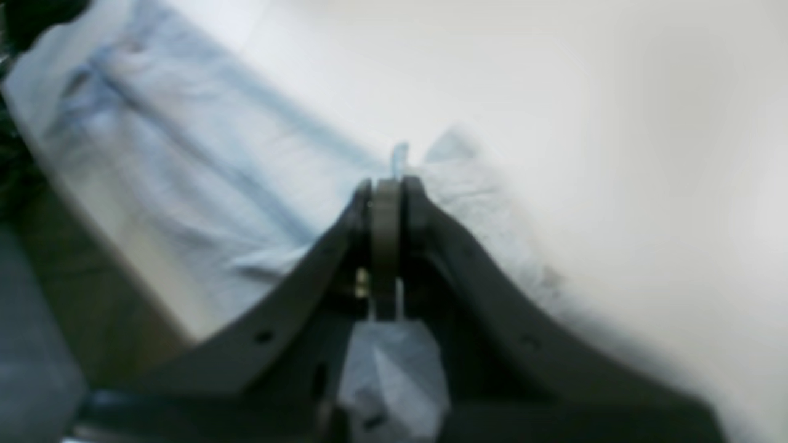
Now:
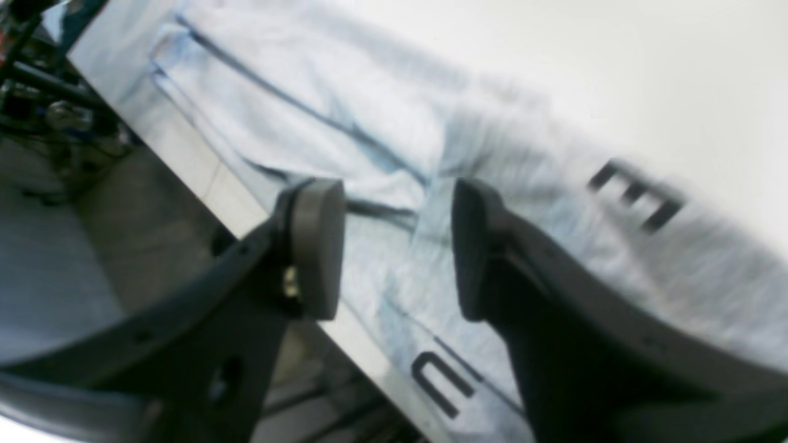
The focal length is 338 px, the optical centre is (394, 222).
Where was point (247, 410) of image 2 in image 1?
on the gripper
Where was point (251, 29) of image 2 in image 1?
[167, 80]
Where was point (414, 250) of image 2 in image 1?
hidden
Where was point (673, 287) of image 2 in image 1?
hidden
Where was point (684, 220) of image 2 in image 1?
hidden
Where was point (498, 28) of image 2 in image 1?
[395, 112]
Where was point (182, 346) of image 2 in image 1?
on the gripper
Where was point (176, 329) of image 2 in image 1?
on the gripper
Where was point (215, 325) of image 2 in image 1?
on the gripper
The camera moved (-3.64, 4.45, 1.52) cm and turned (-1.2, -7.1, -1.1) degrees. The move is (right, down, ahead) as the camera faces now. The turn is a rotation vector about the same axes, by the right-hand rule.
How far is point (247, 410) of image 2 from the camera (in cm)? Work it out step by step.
In image 1: it moves with the camera, so can't triangulate
Depth ≈ 7.4 cm
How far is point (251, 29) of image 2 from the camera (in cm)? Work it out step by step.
In image 1: (167, 80)
Lens distortion: small
Without the rotation = (167, 80) rotated by (1.2, 7.1, 1.1) degrees = (224, 78)
Disparity in y = 78 - 29 = 49 px
Pixels from centre = 78 - 222 = -144 px
Depth = (focal length * move down - pixels from centre * move ahead) / disparity = (338 * 4.45 - (-144) * 1.52) / 49 = (1504.1 - (-218.88)) / 49 = 1722.98 / 49 = 35.2 cm
